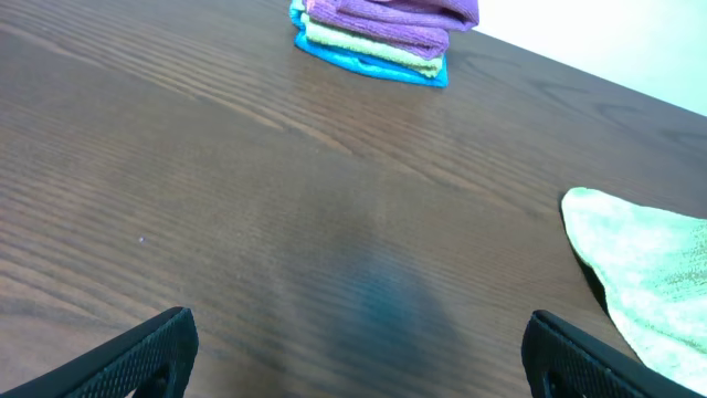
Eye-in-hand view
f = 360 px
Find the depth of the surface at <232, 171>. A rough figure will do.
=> 0.26 metres
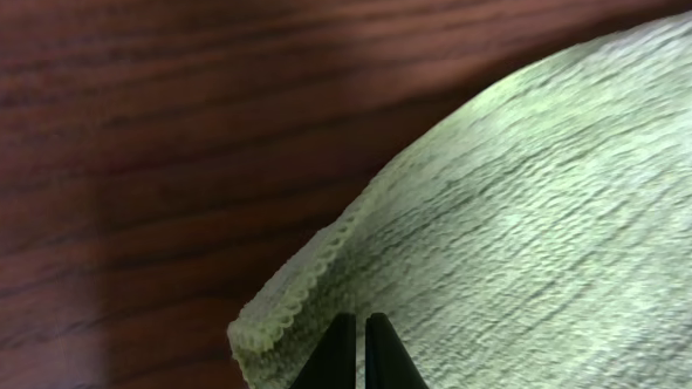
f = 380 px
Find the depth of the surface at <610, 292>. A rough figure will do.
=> 0.12 metres
